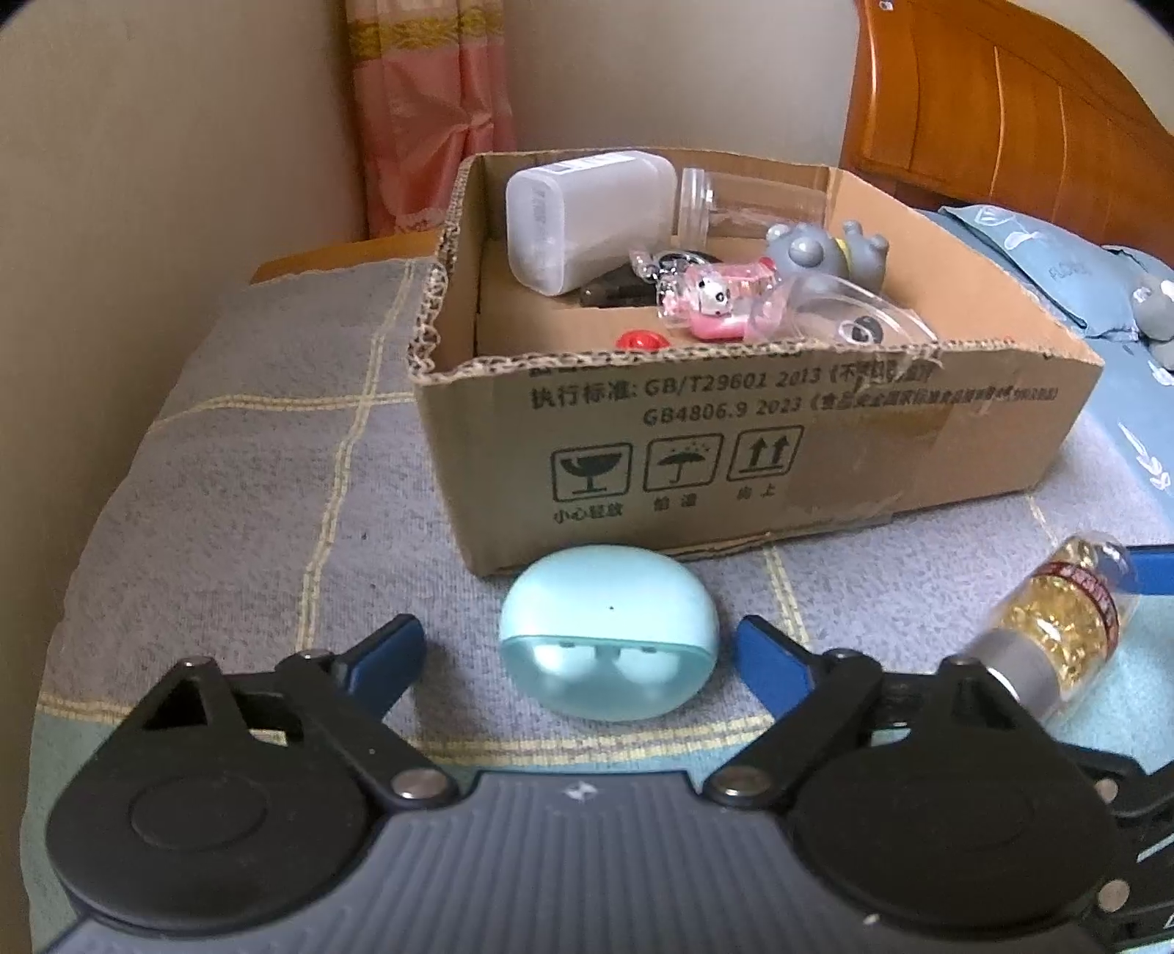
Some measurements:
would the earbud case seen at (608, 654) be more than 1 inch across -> Yep.
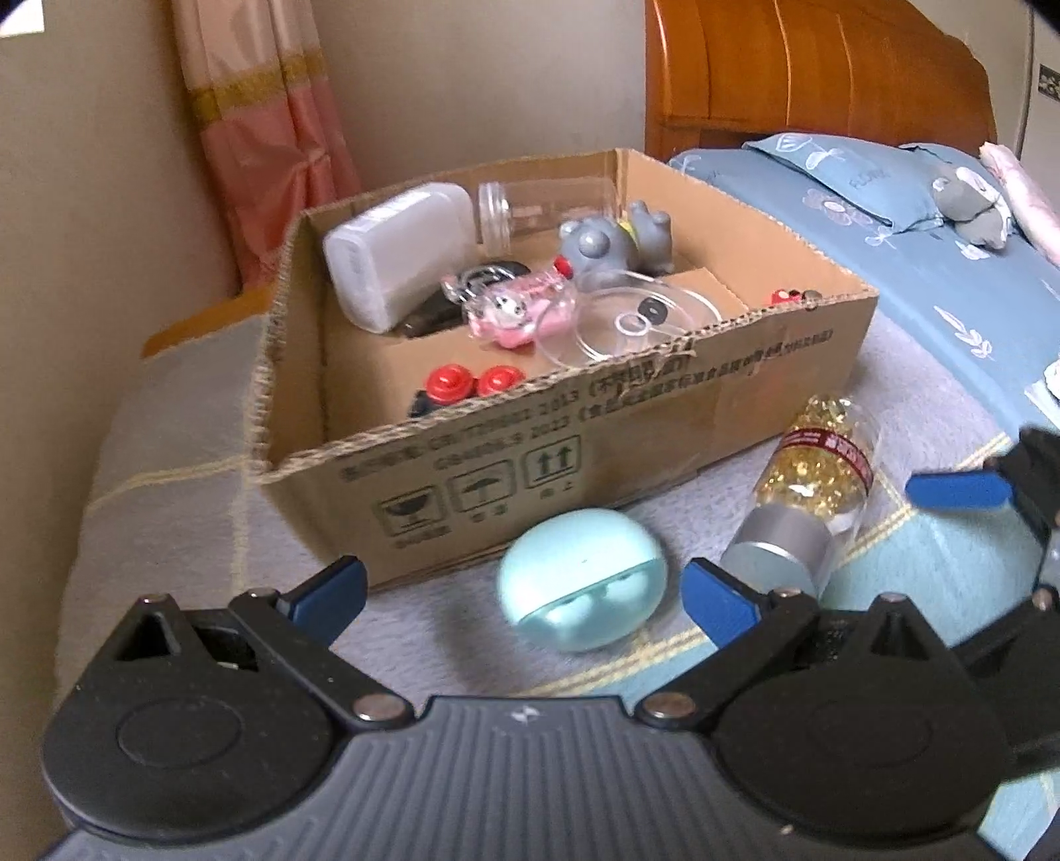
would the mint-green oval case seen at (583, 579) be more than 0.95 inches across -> Yep.
